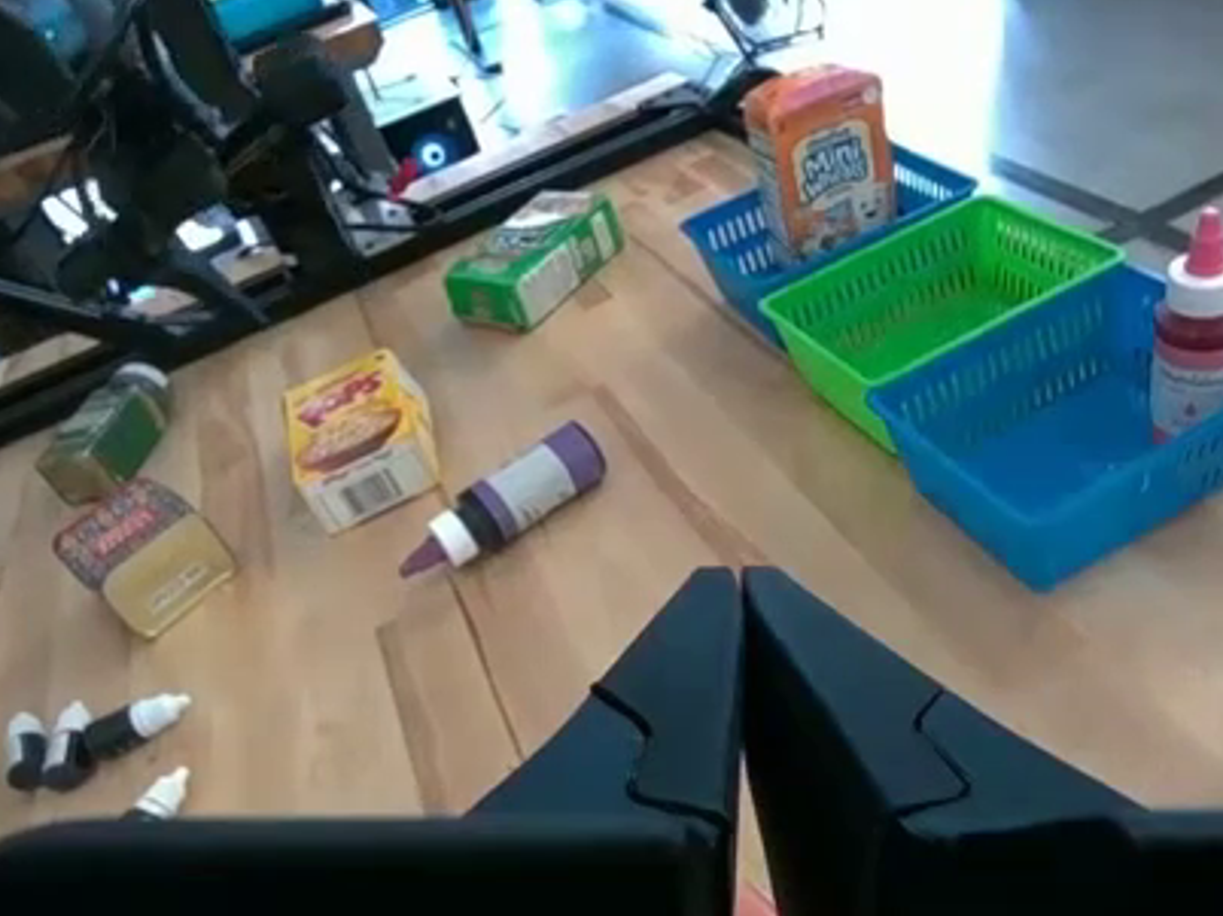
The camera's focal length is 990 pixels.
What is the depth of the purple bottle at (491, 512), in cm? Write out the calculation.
True size ≈ 12.0 cm
Endpoints: (400, 574), (595, 444)
Size in pixels = √((595 - 400)² + (574 - 444)²) = 234 px
Distance from the camera = focal length × true size / size in pixels = 990 × 12.0 / 234 = 50.8 cm
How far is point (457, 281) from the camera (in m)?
0.699
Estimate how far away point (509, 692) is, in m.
0.445
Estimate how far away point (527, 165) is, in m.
0.893
